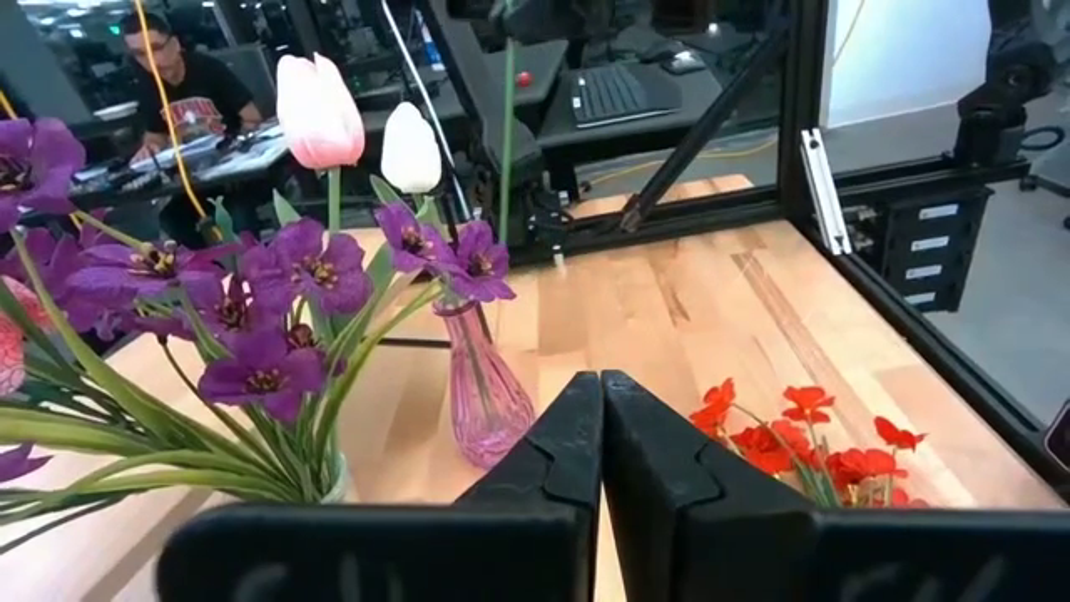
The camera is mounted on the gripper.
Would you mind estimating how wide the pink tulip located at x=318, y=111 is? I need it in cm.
Something like 2.9 cm.
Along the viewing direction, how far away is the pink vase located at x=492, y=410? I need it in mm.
It's about 419 mm away.
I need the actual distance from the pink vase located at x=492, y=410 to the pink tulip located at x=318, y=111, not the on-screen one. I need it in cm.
About 26.3 cm, straight-line.
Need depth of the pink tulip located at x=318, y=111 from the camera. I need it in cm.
It's 21.6 cm away.
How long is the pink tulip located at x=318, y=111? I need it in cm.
I'd put the pink tulip located at x=318, y=111 at 4.5 cm.
